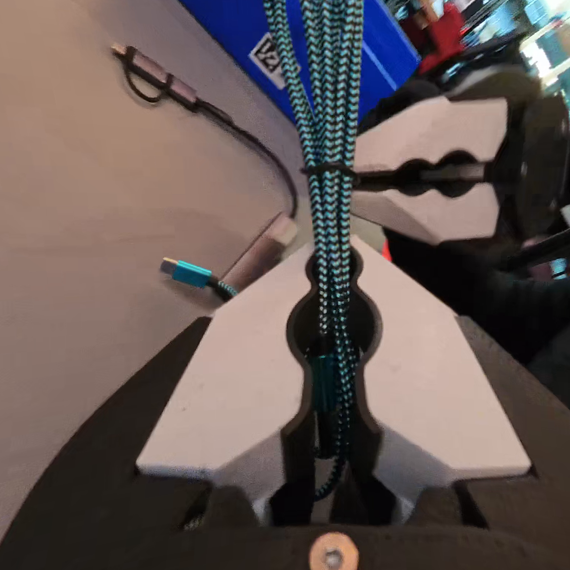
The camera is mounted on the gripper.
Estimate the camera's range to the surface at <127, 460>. Approximately 6.9 centimetres.
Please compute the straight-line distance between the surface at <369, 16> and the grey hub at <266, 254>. My estimate is 38.7 centimetres.
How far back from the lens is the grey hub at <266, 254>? It's 28.7 centimetres away.
